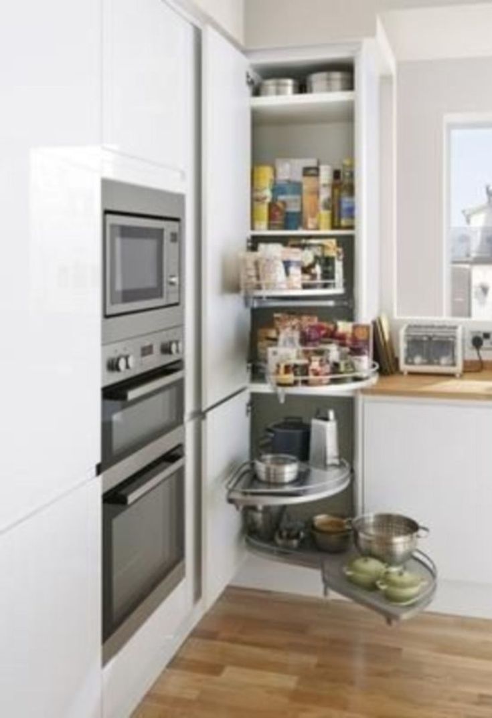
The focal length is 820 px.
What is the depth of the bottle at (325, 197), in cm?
304.9
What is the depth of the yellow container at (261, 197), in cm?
308.8
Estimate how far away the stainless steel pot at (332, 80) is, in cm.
295.5
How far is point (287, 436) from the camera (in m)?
2.93
